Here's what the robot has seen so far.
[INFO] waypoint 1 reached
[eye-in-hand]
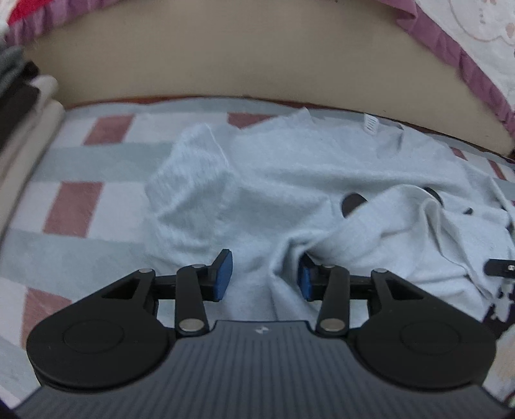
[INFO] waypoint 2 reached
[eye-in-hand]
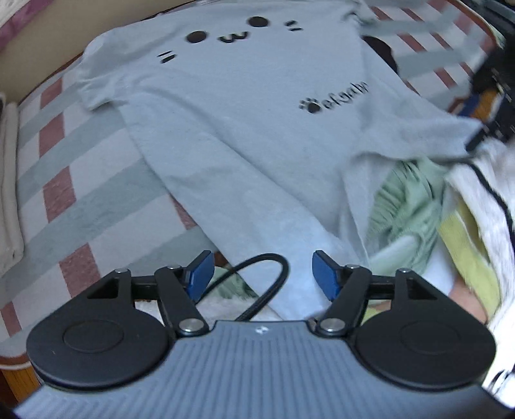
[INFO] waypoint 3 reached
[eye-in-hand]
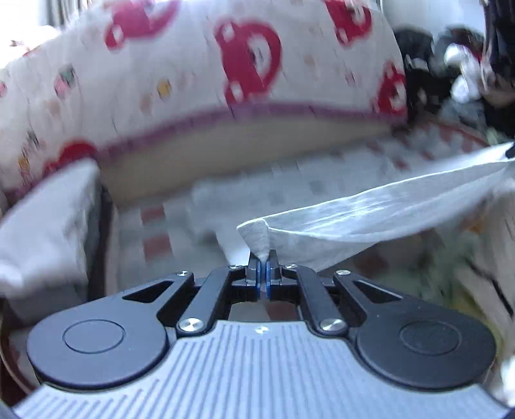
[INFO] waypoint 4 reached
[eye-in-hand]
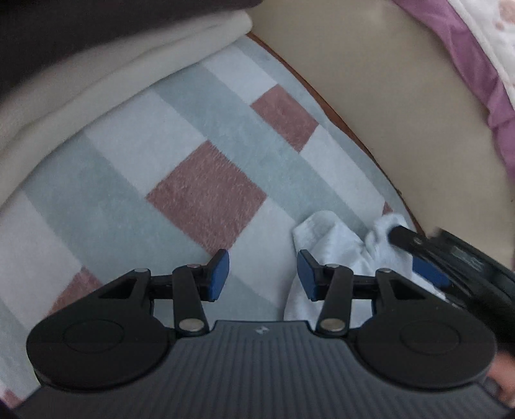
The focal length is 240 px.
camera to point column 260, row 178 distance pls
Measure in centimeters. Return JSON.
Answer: {"value_cm": 17.3}
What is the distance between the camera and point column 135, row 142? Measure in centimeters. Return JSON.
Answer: {"value_cm": 13.1}
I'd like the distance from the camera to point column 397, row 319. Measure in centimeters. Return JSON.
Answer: {"value_cm": 6.0}
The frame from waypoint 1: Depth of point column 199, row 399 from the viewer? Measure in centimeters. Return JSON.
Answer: {"value_cm": 4.0}
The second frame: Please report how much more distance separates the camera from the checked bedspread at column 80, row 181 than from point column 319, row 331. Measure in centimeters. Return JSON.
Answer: {"value_cm": 19.9}
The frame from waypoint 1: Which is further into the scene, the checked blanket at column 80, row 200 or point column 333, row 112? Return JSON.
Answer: {"value": "point column 333, row 112"}
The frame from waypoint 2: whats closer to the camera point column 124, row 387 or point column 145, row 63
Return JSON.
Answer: {"value": "point column 124, row 387"}
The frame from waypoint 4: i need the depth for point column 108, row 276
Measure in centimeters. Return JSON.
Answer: {"value_cm": 10.6}
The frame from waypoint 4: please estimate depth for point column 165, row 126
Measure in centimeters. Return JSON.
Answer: {"value_cm": 14.4}
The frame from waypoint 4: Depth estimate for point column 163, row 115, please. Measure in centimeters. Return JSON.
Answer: {"value_cm": 14.5}
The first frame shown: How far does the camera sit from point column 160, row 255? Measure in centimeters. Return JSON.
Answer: {"value_cm": 17.2}
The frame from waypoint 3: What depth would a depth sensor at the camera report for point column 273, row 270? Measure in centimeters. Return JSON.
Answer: {"value_cm": 11.6}
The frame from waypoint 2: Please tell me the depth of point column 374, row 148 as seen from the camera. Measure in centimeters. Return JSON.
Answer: {"value_cm": 29.2}
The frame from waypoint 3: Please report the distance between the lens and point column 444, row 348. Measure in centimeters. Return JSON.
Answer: {"value_cm": 4.4}
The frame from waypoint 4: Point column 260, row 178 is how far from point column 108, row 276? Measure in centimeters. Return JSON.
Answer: {"value_cm": 12.0}
